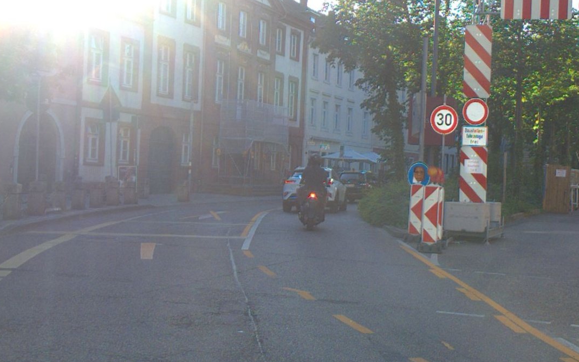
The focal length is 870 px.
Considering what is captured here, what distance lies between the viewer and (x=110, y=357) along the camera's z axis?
6647 mm

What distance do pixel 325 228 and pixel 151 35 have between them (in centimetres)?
2515

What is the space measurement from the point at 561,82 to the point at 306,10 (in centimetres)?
2462

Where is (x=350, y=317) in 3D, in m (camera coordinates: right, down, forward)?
(0.59, 1.26, 8.50)

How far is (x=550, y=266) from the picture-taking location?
45.0ft

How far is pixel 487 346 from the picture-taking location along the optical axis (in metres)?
7.19

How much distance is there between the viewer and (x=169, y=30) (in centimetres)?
4431

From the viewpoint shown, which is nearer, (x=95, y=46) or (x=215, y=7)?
(x=95, y=46)

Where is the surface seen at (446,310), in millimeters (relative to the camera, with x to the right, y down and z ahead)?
(1640, 1297, 9079)

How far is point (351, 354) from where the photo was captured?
6.81 metres

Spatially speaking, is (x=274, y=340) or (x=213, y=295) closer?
(x=274, y=340)

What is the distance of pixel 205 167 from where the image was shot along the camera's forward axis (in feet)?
156

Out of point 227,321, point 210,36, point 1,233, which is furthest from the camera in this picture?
point 210,36

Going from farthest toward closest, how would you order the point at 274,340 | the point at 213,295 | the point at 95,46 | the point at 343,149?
the point at 343,149 → the point at 95,46 → the point at 213,295 → the point at 274,340

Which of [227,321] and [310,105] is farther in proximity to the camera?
[310,105]

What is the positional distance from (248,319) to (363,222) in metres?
14.3

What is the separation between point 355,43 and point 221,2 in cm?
1595

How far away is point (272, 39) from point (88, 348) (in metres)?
48.8

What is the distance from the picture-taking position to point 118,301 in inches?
363

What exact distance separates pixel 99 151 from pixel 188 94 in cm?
817

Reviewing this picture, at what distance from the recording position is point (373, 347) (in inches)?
278

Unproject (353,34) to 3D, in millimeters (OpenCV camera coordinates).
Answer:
(2627, -5710, 35572)

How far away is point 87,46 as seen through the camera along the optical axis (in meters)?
38.2
